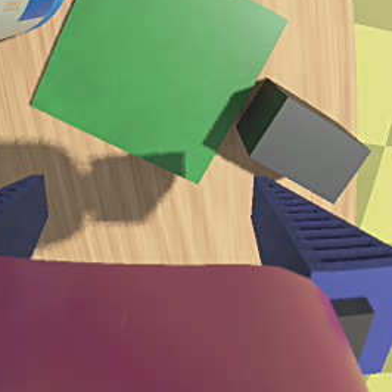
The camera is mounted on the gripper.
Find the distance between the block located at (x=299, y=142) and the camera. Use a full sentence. The block located at (x=299, y=142) appears at a camera distance of 155 millimeters.
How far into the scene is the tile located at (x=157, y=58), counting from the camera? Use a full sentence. The distance between the lens and the tile located at (x=157, y=58) is 169 millimeters.
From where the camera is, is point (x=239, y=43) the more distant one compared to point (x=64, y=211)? No.
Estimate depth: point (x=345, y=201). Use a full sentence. Measured from the camera, point (x=345, y=201) is 210 millimeters away.
